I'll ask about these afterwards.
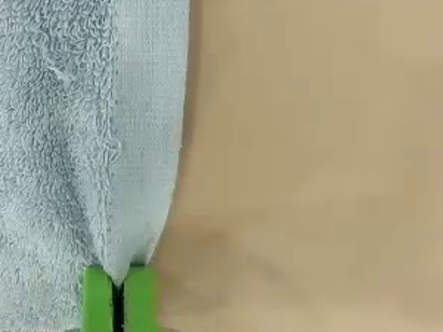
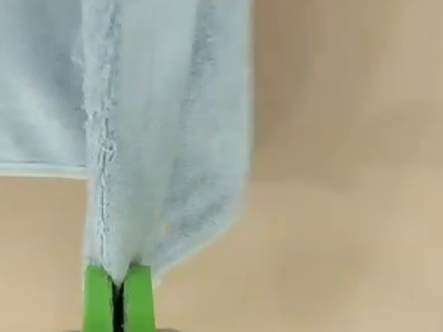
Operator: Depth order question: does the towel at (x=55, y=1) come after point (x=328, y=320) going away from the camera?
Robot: no
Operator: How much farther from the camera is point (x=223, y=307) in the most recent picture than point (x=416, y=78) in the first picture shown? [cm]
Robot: 15.0 cm
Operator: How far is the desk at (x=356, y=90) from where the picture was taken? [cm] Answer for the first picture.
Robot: 14.2 cm
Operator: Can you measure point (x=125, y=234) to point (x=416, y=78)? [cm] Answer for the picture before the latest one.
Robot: 9.2 cm
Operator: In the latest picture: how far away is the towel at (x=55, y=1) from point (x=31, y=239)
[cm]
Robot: 13.1 cm
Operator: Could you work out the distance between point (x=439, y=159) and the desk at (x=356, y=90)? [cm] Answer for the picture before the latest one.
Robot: 3.7 cm
